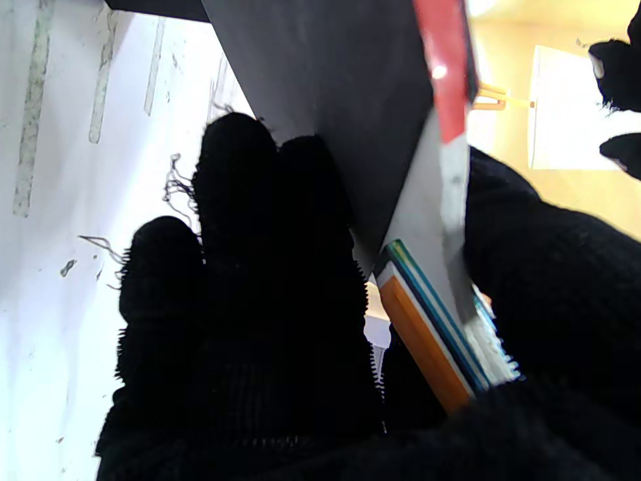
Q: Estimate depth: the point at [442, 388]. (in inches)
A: 3.6
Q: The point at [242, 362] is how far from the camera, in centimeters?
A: 7.7
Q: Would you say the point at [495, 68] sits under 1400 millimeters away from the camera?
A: yes
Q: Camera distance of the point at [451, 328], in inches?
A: 3.2
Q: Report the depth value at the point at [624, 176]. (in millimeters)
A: 509
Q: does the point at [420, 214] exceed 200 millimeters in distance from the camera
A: no
